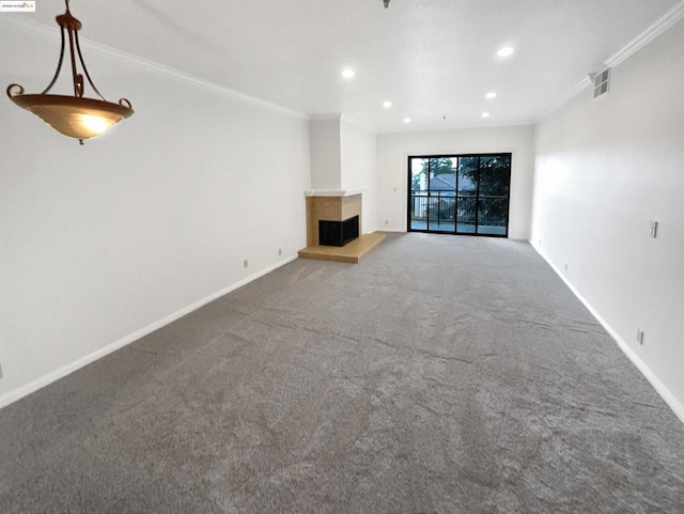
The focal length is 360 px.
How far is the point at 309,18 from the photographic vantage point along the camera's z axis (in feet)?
8.11

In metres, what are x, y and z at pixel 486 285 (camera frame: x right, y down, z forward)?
(1.95, 0.39, 4.80)

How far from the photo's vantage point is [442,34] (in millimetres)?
2781

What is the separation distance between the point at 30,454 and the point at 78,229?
161cm

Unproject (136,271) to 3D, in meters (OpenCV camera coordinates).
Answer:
(-1.93, 0.14, 3.35)

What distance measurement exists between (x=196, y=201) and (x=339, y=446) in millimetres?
3105

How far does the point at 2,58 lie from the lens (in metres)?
2.34

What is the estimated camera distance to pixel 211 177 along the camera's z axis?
4242 millimetres

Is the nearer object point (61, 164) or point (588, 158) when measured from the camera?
point (61, 164)

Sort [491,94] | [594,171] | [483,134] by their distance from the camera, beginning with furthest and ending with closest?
[483,134], [491,94], [594,171]

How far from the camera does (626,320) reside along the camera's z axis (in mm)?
3023

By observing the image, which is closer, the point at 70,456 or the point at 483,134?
the point at 70,456

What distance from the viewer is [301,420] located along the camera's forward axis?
87.9 inches

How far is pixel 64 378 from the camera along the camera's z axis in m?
2.75

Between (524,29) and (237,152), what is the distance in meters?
3.41

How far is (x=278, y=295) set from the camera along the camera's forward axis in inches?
178

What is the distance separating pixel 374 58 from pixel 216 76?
1.73 metres

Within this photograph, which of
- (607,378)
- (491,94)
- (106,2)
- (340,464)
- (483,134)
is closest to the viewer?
(340,464)

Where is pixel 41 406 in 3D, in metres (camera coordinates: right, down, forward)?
(-2.04, 1.01, 2.42)

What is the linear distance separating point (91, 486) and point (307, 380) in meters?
1.34

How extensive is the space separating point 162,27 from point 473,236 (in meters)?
7.36

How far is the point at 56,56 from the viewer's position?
2605 mm
